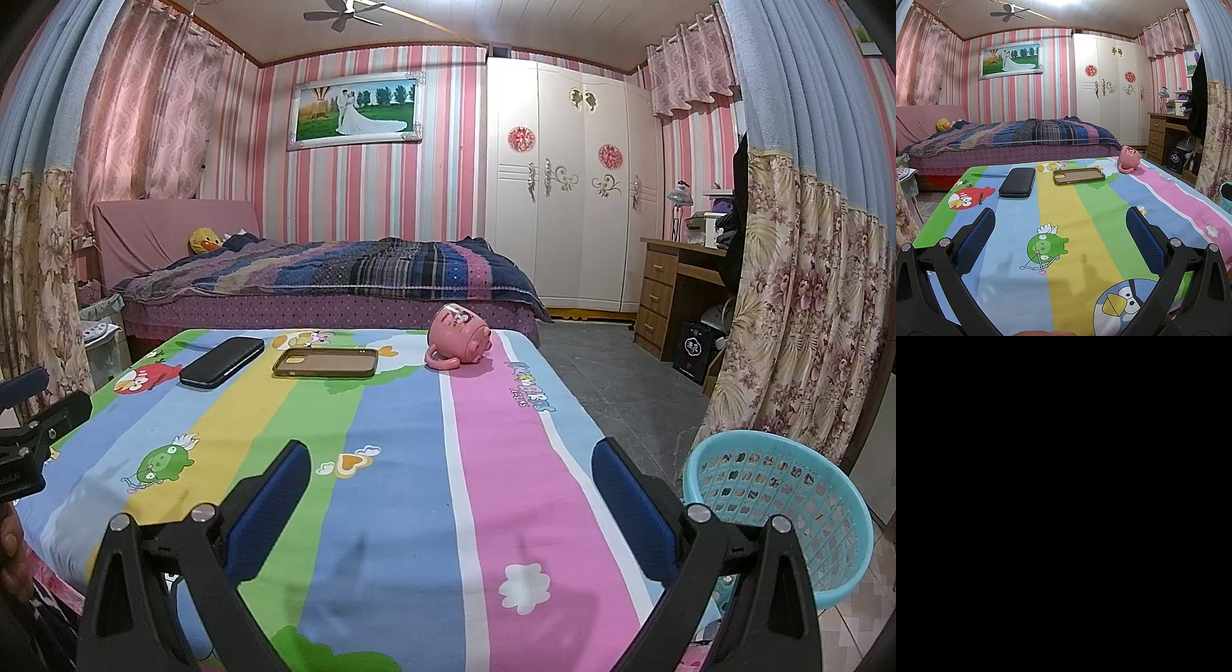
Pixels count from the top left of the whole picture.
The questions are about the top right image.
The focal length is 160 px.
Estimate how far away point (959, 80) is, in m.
2.57
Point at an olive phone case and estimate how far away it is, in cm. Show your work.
Position in the image: (1079, 176)
Edges: (1053, 178), (1102, 172)
Apparent size = √((1102 - 1053)² + (178 - 172)²) = 49 px
True size ≈ 15.7 cm
Distance = focal length · true size / apparent size = 160 · 15.7 / 49 = 51.3 cm
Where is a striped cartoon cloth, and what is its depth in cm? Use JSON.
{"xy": [1059, 220], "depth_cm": 29.5}
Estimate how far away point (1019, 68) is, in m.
2.71
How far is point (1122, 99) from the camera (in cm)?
252.9
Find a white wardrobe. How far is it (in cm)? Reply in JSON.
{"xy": [1114, 88], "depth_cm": 245.9}
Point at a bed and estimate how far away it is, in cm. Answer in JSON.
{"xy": [1013, 139], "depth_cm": 121.7}
